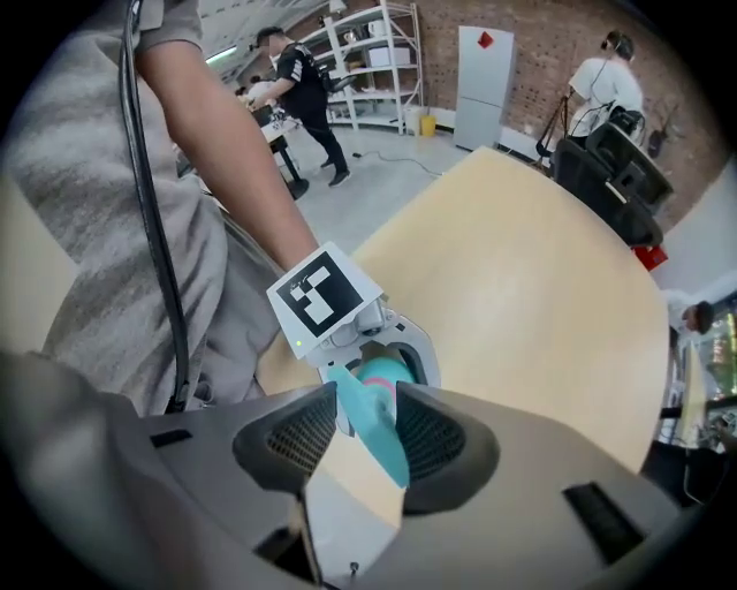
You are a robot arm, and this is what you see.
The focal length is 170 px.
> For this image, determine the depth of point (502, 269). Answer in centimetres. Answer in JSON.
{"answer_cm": 28.6}
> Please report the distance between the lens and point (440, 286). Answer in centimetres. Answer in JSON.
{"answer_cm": 29.9}
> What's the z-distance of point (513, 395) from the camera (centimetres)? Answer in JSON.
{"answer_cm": 20.9}
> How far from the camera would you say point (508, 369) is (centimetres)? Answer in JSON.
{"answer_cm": 22.6}
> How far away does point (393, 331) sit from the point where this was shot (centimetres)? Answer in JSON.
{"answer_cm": 17.6}
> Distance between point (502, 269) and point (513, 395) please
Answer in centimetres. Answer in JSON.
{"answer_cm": 23.0}
